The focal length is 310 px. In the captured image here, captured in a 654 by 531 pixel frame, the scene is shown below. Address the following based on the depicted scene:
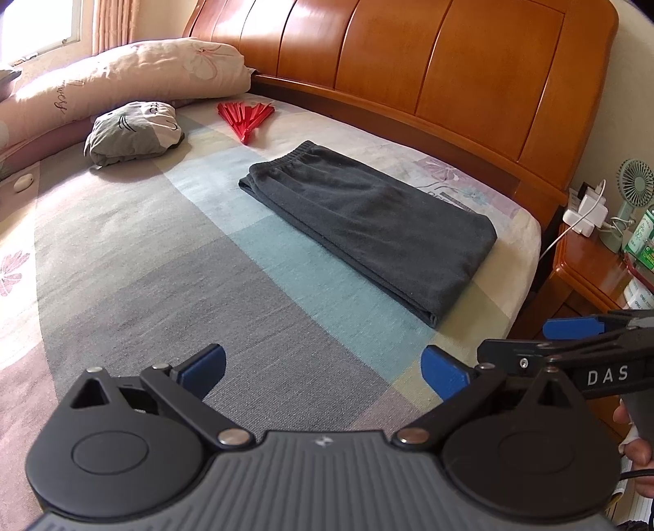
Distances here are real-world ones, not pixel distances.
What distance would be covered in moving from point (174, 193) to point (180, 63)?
21.90 inches

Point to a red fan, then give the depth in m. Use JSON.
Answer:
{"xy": [245, 116], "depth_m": 0.624}

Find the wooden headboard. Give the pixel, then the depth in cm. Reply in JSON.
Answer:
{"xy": [449, 69], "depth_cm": 50.2}

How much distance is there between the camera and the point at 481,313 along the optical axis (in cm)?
29.8

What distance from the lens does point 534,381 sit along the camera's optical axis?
0.077 metres

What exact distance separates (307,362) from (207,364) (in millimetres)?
130

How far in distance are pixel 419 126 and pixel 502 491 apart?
68.8 centimetres

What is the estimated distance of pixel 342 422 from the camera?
20.6 cm

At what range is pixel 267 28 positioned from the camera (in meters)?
0.775

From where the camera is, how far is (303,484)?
4.8cm

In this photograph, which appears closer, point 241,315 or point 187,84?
point 241,315

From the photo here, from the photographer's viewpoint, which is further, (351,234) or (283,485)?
(351,234)

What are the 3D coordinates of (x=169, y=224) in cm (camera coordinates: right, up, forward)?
(-19.1, 6.4, 34.1)

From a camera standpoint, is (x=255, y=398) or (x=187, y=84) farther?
(x=187, y=84)

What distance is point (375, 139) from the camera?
645 millimetres

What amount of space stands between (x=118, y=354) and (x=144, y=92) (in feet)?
2.341

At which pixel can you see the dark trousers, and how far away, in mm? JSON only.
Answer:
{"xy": [368, 222], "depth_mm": 345}

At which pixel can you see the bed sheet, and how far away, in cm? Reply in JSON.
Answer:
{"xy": [135, 261], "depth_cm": 28.8}

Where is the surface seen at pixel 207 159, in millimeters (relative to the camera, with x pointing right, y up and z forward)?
(-204, 204, 482)

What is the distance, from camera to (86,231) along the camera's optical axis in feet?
1.029

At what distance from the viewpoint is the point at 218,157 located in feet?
1.612
